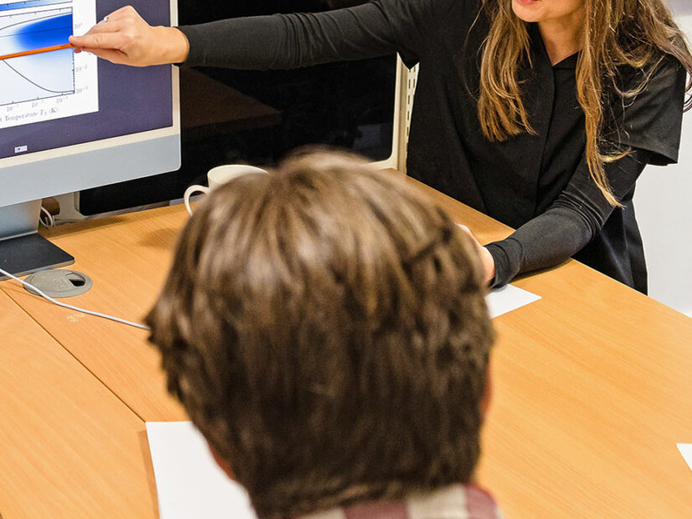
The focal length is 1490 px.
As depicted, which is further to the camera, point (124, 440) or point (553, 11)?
point (553, 11)

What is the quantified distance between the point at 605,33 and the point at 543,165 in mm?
256

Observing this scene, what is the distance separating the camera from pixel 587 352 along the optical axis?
2030 mm

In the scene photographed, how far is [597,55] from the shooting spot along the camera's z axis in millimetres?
2376

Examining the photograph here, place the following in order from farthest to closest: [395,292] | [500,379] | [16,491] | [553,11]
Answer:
[553,11] > [500,379] > [16,491] > [395,292]

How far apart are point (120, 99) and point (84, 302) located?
35cm

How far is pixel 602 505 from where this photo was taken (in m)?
1.64

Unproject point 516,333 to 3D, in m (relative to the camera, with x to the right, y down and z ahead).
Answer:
(0.23, 0.10, 2.08)

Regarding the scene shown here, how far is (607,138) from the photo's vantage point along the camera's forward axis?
94.7 inches

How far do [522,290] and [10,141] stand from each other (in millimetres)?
785

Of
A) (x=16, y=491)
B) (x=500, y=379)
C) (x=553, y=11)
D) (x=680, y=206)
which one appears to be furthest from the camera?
(x=680, y=206)

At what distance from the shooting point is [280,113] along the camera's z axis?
2581 millimetres

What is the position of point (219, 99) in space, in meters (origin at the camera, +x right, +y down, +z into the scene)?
(-0.21, -0.27, 2.49)

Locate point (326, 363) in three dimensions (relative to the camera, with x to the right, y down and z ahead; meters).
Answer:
(-0.01, 0.06, 0.80)

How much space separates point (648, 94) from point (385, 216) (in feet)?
5.41

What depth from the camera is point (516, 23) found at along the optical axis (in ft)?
7.95

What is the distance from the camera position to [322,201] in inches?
32.7

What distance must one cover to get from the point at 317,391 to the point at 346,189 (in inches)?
4.7

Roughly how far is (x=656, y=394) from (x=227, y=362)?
1197 millimetres

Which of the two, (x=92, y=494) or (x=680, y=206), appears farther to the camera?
(x=680, y=206)

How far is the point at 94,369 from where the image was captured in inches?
73.8

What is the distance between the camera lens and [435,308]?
82 centimetres

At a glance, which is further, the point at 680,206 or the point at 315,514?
the point at 680,206
